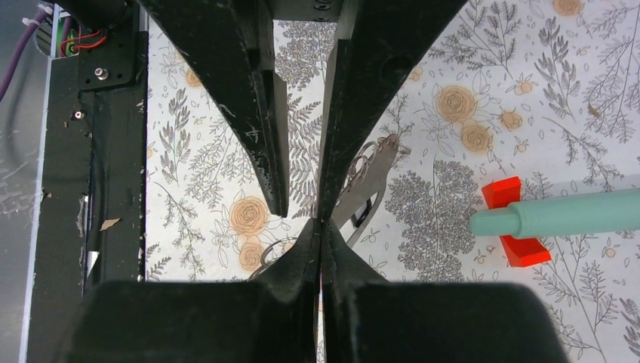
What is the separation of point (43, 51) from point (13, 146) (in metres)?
0.12

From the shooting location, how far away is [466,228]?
1.002 ft

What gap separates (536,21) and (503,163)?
16.0 centimetres

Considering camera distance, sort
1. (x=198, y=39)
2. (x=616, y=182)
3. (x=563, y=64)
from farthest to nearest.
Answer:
1. (x=563, y=64)
2. (x=616, y=182)
3. (x=198, y=39)

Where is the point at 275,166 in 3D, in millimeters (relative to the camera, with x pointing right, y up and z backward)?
(-17, 6, -114)

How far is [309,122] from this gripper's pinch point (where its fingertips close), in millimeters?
212

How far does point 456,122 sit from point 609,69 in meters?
0.16

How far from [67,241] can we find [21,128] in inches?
6.21

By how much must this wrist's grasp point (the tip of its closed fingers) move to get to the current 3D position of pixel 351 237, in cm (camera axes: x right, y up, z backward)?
(2.8, -3.2, -16.6)

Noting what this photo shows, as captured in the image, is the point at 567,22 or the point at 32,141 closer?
the point at 567,22

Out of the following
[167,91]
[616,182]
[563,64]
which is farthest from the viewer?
[167,91]

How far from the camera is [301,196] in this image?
0.33 m

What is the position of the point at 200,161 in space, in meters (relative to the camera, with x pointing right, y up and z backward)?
(-0.132, 0.025, -0.350)

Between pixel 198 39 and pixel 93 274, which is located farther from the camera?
pixel 93 274

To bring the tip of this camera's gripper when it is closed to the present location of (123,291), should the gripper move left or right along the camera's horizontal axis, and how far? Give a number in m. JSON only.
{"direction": "left", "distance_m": 0.020}

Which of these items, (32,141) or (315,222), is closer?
(315,222)

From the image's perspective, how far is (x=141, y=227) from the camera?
344mm

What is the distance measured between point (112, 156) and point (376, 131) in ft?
0.96

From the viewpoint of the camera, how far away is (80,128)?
37.2 centimetres

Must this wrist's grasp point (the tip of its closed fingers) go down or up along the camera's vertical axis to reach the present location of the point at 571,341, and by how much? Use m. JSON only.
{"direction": "down", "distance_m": 0.116}

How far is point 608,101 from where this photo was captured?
0.31 meters

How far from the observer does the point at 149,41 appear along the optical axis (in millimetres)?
389

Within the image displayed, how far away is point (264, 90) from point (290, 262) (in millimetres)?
48

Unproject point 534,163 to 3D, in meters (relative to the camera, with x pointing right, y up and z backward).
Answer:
(0.202, 0.020, -0.309)

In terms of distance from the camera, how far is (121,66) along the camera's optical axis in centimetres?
37.7

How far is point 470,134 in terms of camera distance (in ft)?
1.06

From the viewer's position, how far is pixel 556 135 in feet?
1.02
